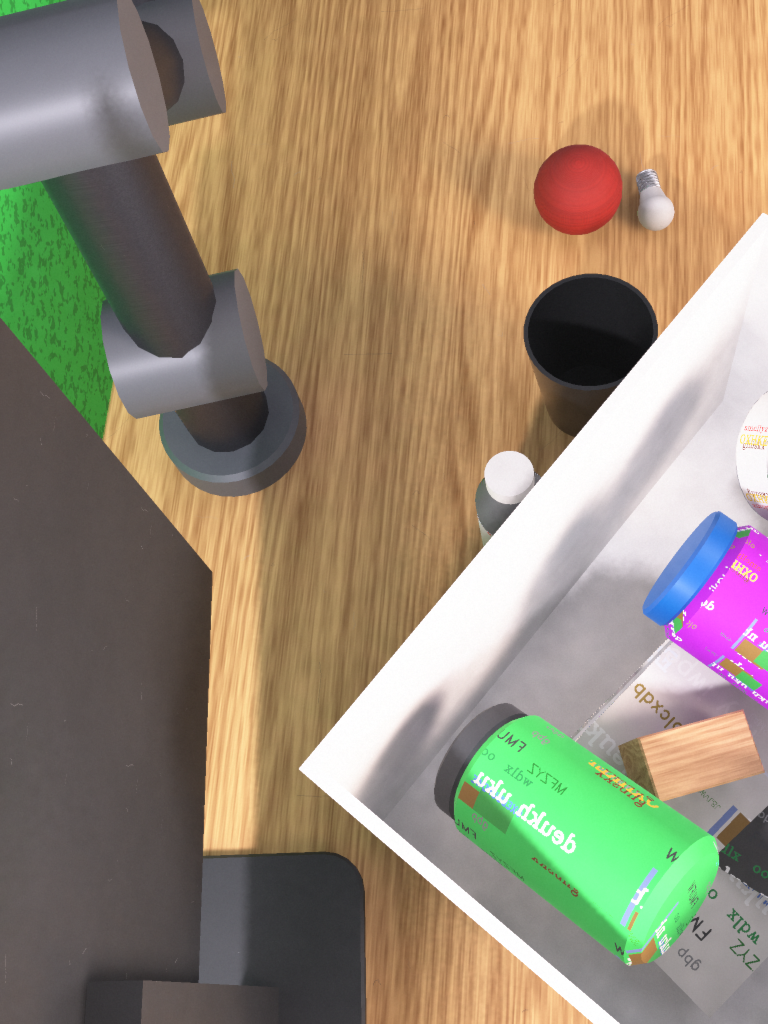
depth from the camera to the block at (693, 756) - 684 millimetres
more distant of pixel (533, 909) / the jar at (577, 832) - Pixel (533, 909)
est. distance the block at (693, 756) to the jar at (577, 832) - 99 millimetres
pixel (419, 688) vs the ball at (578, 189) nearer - Pixel (419, 688)
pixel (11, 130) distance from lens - 600 millimetres
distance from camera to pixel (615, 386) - 802 millimetres
